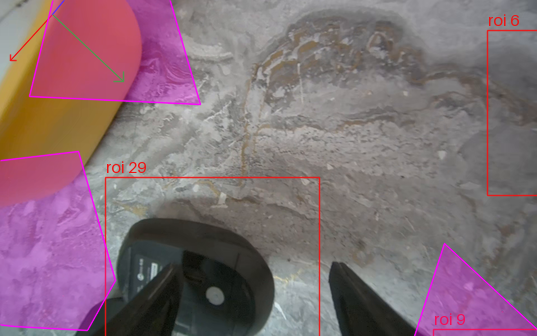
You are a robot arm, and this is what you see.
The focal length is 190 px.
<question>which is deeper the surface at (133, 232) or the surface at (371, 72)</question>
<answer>My answer is the surface at (371, 72).</answer>
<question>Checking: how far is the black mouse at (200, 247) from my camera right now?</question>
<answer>Estimated at 10.1 cm.</answer>
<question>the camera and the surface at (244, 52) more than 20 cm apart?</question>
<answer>no</answer>
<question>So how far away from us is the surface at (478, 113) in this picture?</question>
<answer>It's 12.8 cm away.</answer>
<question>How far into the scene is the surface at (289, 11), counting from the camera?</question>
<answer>About 13.0 cm from the camera.</answer>
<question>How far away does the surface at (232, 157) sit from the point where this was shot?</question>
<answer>The camera is 13.1 cm from the surface at (232, 157).</answer>
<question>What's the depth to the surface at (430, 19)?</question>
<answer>Estimated at 12.8 cm.</answer>
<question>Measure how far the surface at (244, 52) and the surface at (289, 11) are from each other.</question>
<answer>4.1 cm</answer>
